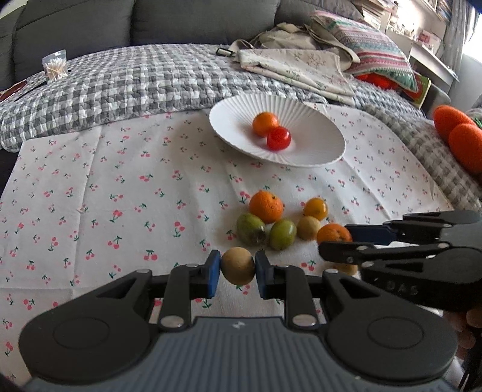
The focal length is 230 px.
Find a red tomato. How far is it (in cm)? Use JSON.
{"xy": [278, 139], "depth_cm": 31.3}
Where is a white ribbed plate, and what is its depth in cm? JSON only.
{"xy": [317, 144], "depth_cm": 33.5}
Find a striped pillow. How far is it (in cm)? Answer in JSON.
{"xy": [380, 56], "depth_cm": 51.6}
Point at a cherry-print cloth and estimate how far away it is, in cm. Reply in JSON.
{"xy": [98, 204], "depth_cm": 23.6}
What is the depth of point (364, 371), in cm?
3.6
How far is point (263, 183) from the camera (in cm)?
28.9
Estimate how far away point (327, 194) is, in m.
0.288
